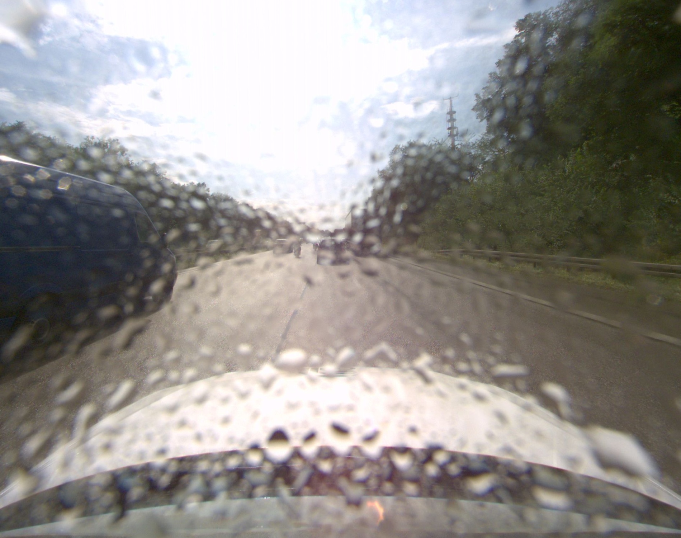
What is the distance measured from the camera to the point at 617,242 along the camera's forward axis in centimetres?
1481

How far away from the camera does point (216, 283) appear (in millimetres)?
11701

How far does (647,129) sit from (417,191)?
3789cm

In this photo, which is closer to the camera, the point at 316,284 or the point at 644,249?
the point at 316,284

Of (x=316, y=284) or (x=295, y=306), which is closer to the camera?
(x=295, y=306)

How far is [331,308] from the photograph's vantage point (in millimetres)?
7541

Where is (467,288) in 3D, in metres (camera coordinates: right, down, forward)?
(3.63, 0.52, 10.30)

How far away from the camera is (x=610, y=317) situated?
6603 mm

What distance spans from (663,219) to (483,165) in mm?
39800

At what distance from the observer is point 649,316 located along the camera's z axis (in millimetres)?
6765

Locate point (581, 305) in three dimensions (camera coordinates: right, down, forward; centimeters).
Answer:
(514, 74, 787)

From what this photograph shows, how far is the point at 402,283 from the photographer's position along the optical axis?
11.7 metres

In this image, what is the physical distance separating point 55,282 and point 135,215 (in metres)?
2.52

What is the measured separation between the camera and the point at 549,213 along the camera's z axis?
19.1 metres

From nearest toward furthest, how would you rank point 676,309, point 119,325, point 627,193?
point 119,325
point 676,309
point 627,193

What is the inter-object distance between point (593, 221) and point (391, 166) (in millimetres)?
51762

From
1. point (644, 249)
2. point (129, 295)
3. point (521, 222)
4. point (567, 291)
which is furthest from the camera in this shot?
point (521, 222)

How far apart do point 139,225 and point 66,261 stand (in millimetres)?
2232

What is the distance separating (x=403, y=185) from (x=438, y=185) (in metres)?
5.57

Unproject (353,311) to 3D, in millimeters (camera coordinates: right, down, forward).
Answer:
(241, 843, 7380)

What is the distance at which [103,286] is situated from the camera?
5.77 m

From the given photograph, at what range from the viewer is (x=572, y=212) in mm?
16171

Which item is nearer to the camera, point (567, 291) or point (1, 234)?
point (1, 234)
